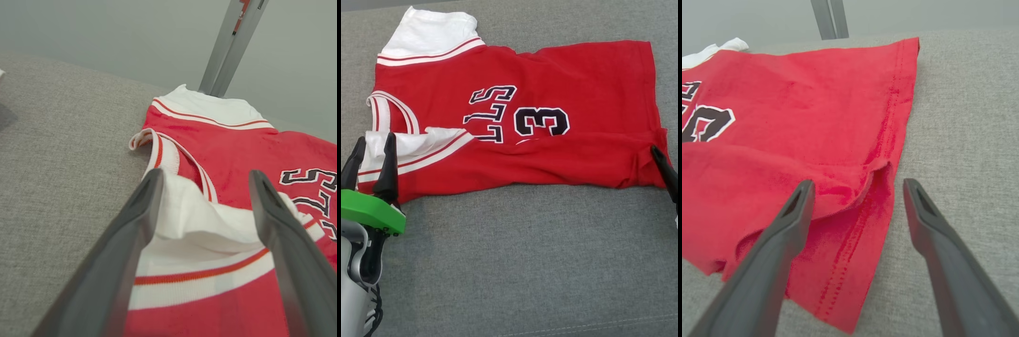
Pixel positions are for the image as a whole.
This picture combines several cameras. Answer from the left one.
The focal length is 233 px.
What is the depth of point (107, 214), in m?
0.15
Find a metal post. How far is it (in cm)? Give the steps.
Position in the image: (232, 43)
Edges: (217, 38), (245, 50)
Apparent size = sqrt((245 - 217)^2 + (50 - 38)^2) = 30 px
Physical size ≈ 7.6 cm
Depth = focal length * physical size / apparent size = 233 * 7.6 / 30 = 59.0 cm
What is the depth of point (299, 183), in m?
0.22
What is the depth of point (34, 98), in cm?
20.8
